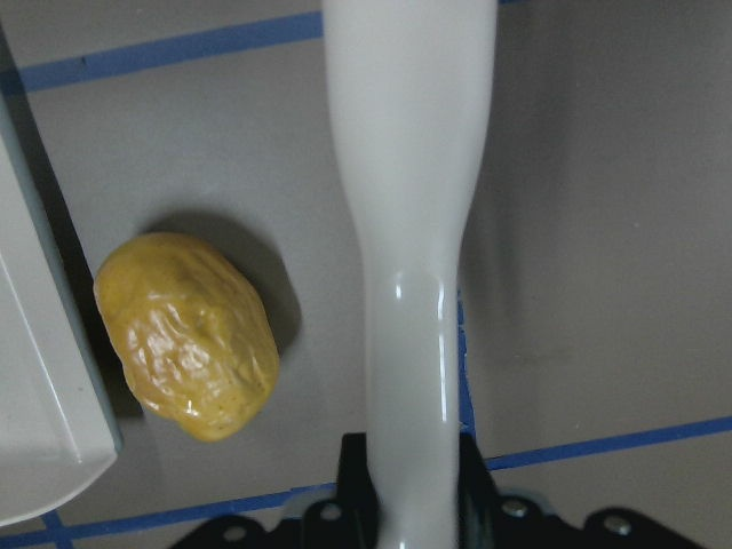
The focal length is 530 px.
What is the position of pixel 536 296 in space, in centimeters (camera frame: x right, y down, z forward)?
(8.1, 1.3, 26.3)

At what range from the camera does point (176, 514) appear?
0.975ft

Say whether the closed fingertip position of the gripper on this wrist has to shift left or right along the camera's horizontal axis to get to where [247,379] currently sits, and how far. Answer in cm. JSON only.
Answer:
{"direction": "left", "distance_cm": 6.3}

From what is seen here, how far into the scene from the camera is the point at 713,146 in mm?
242

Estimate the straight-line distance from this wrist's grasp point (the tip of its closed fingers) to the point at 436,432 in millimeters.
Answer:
38

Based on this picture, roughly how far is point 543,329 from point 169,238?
0.602 ft

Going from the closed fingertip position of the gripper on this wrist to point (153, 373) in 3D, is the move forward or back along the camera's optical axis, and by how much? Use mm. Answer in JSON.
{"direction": "forward", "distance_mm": 51}

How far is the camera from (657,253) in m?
0.258

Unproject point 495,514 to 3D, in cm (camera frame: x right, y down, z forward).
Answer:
(2.6, 5.2, 11.2)

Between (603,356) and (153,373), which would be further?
(603,356)

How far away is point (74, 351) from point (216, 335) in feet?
0.313

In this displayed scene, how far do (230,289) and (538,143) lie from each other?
14.9 centimetres

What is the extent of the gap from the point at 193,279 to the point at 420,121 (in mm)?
128

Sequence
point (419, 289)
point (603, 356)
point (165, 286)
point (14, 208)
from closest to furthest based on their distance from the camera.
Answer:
point (419, 289) < point (165, 286) < point (14, 208) < point (603, 356)

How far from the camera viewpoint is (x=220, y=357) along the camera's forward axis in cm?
21.1

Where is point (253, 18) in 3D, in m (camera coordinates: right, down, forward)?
(-0.048, -0.101, 0.212)

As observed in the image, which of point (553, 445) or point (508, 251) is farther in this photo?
point (553, 445)

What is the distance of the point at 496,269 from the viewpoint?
25.6 cm

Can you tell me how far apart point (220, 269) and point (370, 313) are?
0.362 ft

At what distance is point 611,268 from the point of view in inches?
10.22

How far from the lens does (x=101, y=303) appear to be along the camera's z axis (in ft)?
0.696

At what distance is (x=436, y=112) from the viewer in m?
0.116

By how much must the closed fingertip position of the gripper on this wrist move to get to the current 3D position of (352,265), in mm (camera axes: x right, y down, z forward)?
(-20, -62, 92)

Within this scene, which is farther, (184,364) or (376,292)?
(184,364)

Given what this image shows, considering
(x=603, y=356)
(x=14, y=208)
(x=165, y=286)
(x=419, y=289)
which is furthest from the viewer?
(x=603, y=356)

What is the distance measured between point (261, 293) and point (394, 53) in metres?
0.163

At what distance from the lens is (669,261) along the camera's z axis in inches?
10.24
